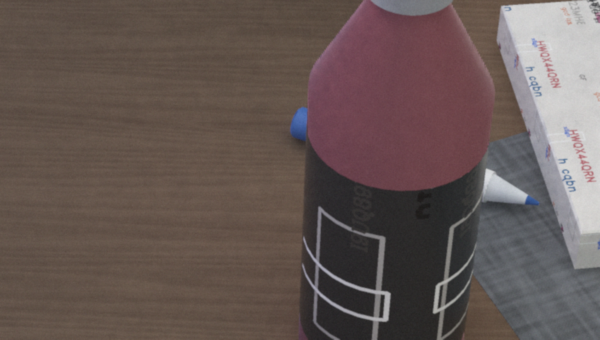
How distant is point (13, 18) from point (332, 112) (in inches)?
11.08

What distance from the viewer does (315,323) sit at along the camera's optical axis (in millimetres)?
672

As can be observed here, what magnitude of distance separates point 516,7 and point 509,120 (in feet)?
0.183

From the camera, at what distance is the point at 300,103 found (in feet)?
2.638

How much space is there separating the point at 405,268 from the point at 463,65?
0.257ft

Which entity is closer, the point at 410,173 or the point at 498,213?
the point at 410,173

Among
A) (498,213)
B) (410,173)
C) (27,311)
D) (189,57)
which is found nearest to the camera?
(410,173)

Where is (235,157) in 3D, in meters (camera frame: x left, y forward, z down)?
(0.027, 0.778, -0.005)

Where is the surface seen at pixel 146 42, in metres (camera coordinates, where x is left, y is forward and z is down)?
(0.069, 0.832, -0.057)

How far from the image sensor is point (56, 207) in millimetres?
753

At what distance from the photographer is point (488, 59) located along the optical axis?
829mm

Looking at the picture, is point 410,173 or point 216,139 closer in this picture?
point 410,173

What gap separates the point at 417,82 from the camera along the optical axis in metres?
0.590

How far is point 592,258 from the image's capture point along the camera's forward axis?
2.398 ft

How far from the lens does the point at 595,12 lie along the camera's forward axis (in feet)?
2.695

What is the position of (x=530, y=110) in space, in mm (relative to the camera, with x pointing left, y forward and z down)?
(-98, 786, -25)

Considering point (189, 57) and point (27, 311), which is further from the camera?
point (189, 57)

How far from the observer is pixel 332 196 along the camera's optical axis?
0.623 meters

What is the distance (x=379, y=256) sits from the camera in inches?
24.81

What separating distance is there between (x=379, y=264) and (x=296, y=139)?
16.4 cm

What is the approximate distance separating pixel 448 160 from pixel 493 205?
6.31 inches

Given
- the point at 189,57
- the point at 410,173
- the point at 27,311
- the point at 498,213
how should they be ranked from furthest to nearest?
1. the point at 189,57
2. the point at 498,213
3. the point at 27,311
4. the point at 410,173
